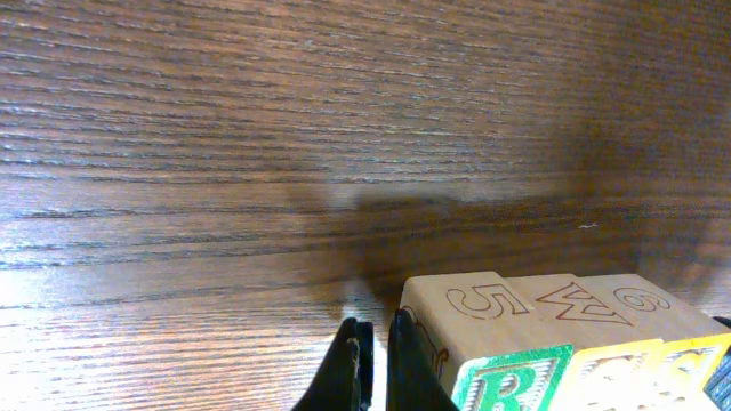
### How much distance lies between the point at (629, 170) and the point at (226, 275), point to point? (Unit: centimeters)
Approx. 11.8 centimeters.

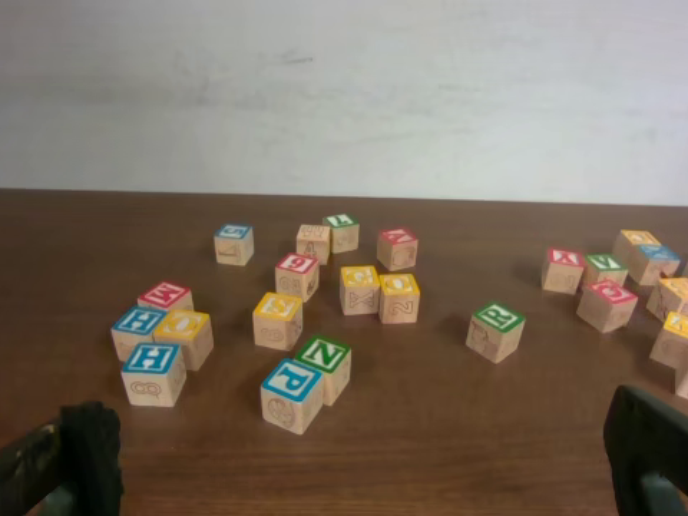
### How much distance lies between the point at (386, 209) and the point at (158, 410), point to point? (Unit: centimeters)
Approx. 37.4 centimeters.

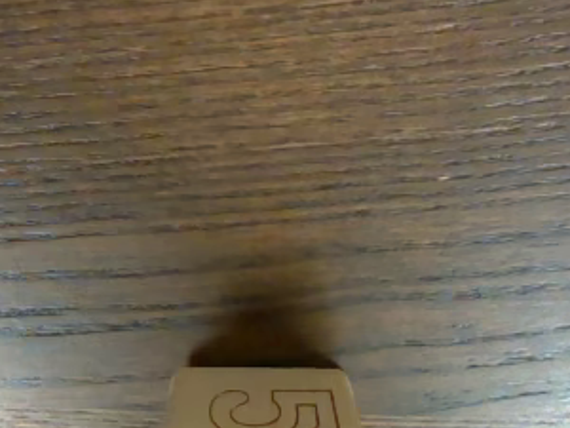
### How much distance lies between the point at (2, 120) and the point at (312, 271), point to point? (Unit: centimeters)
Approx. 5.5 centimeters.

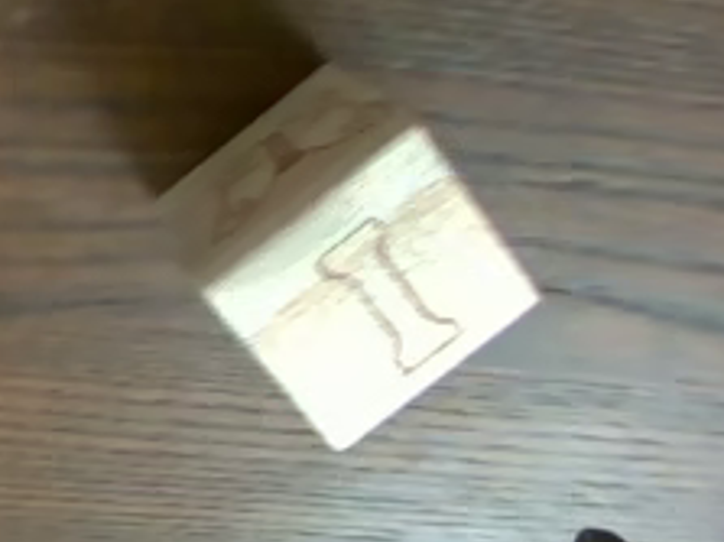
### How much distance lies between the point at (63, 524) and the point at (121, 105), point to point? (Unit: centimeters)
Approx. 6.5 centimeters.

